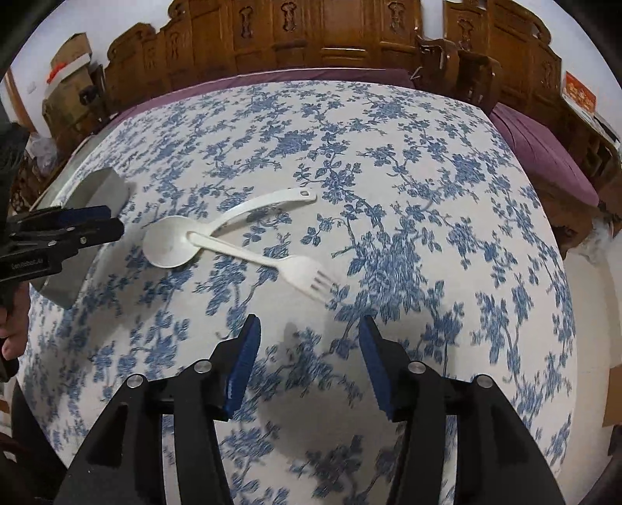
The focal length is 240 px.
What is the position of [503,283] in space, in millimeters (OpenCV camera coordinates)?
(177, 20, 165)

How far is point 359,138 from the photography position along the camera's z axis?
11.07 inches

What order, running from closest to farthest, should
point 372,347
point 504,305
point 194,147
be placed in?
point 372,347, point 504,305, point 194,147

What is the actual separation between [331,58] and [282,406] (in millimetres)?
1211

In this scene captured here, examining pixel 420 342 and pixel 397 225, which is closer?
pixel 420 342

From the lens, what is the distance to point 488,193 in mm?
220

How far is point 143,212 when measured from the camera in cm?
25.2

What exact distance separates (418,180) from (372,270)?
0.420 feet

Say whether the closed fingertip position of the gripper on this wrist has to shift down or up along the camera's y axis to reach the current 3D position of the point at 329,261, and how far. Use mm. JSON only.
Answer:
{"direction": "up", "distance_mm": 37}

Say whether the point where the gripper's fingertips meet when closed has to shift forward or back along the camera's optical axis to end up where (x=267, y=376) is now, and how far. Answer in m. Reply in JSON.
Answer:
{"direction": "forward", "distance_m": 0.022}

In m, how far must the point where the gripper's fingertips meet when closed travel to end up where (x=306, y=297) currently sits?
0.051

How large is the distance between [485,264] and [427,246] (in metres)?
0.063

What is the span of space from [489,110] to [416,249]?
58.7 cm

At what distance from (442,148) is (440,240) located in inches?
6.56

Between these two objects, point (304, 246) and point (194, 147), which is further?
point (194, 147)

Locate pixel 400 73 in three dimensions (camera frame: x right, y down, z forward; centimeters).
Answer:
(37.5, -78.1, 70.9)

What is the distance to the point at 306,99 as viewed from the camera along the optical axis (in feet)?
1.198

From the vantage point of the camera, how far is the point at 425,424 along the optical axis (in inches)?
1.86

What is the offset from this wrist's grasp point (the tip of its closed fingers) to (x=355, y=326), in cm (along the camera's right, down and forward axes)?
(3.2, 1.0, 3.5)

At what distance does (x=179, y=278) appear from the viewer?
0.198 meters

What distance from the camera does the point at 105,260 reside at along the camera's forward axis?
0.724 feet

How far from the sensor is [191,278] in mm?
196

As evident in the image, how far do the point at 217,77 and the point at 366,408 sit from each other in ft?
4.758

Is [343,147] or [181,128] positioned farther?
[181,128]

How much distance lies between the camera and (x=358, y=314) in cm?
16.9

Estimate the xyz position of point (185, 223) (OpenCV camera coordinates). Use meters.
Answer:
(-0.122, -0.038, 0.211)

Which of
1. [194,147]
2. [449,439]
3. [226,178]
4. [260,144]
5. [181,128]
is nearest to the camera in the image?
[449,439]
